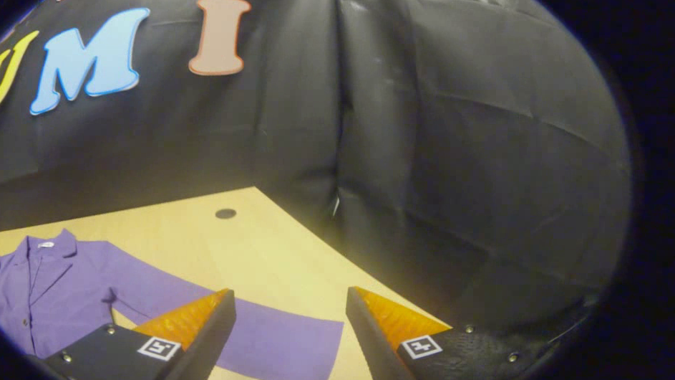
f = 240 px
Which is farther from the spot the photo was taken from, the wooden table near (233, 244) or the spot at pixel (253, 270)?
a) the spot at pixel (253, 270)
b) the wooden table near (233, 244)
b
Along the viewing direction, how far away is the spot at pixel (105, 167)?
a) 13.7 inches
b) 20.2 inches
a
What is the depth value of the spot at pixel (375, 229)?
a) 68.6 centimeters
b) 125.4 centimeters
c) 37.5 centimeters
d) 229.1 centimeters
a
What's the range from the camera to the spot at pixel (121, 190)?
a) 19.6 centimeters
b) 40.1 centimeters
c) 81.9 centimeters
b
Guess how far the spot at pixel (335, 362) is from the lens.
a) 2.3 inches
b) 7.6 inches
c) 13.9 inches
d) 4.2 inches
b
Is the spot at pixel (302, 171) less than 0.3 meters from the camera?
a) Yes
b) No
b
